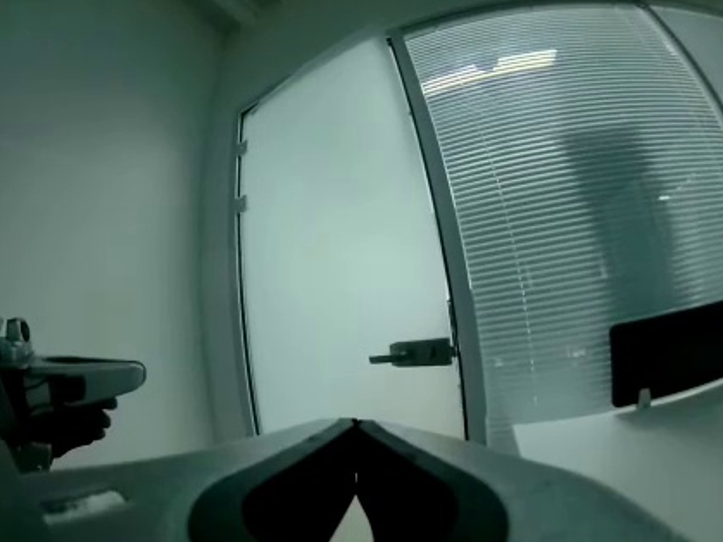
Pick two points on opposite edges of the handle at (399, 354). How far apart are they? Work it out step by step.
Real span ≈ 23.2 cm
Opposite edges: (369, 357), (455, 350)
Apparent span = sqrt((455 - 369)^2 + (357 - 350)^2) = 86 px
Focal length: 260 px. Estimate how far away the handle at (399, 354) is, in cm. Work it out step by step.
Depth = focal length * real span / apparent span = 260 * 23.2 / 86 = 70.1 cm
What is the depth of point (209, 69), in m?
1.321
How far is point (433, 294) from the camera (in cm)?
77.8
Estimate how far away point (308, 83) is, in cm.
105.9
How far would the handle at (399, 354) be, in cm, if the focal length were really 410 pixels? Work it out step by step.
Depth = focal length * real span / apparent span = 410 * 23.2 / 86 = 110.6 cm
